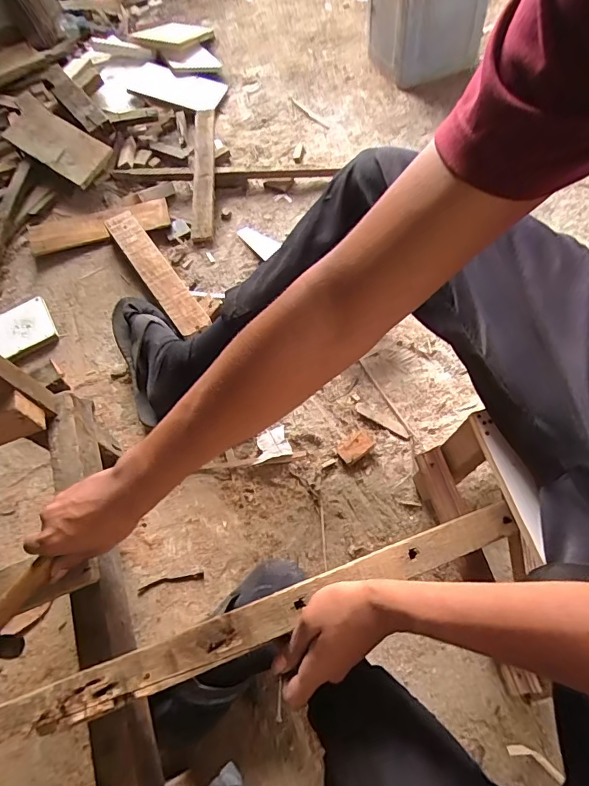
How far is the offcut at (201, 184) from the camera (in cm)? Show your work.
Opposite edges: (204, 110), (202, 243)
True span ≈ 31.8 cm
Span in the image = sqrt((204 - 202)^2 + (243 - 110)^2) = 133 px
Focal length ≈ 450 px
Distance from the camera = focal length * true span / span in the image = 450 * 31.8 / 133 = 107.6 cm
